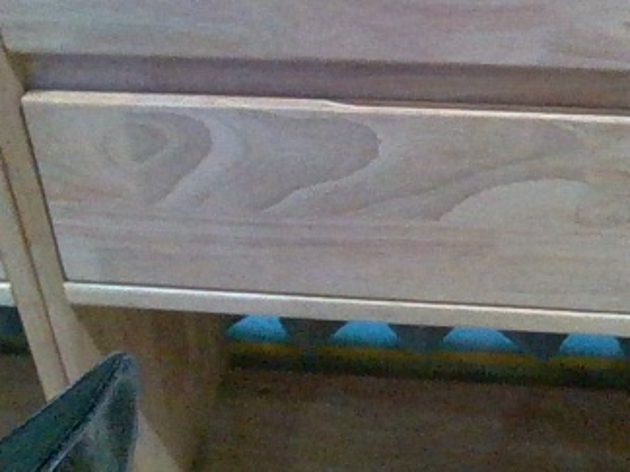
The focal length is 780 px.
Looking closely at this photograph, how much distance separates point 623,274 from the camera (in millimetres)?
443

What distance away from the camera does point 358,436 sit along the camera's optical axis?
0.84 m

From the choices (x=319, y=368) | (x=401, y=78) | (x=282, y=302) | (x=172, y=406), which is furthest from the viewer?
(x=319, y=368)

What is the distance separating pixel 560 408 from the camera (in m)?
0.84

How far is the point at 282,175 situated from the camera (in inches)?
17.50

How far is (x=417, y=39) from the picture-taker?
0.39 m

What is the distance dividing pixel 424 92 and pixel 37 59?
21.4cm

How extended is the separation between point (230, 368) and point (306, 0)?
62.5cm

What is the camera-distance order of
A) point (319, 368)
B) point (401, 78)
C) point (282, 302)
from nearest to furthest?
point (401, 78) → point (282, 302) → point (319, 368)

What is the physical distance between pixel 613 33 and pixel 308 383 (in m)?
0.62

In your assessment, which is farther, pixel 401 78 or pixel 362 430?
pixel 362 430

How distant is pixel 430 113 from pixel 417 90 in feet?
0.05

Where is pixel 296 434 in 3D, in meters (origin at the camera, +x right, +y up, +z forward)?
(-0.018, -0.213, 0.845)

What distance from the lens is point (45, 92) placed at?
448 mm

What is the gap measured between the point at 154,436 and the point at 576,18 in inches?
20.62

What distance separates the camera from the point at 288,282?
48.8 centimetres

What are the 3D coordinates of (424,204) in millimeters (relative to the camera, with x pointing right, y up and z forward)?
(63, 18, 439)

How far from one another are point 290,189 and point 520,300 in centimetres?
15.5

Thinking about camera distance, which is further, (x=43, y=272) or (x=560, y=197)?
(x=43, y=272)

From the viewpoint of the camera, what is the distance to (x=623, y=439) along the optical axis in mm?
801

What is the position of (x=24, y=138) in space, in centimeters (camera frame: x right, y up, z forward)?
(-16.7, 5.7, 46.1)

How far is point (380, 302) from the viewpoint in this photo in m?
0.48
